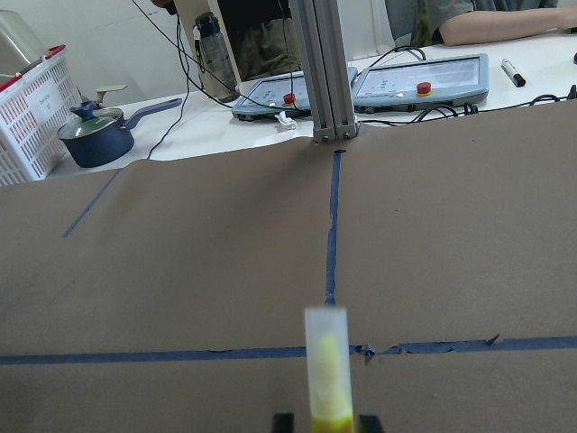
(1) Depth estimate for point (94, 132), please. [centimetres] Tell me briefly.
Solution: 100.7 cm or so.
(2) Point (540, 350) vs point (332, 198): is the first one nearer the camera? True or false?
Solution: True
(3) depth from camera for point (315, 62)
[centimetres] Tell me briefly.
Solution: 57.3 cm or so.
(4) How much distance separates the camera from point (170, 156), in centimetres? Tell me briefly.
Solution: Approximately 99.9 cm.
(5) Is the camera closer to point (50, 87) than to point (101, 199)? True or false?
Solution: False
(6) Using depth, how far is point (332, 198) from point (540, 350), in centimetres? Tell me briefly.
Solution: The distance is about 28.6 cm.
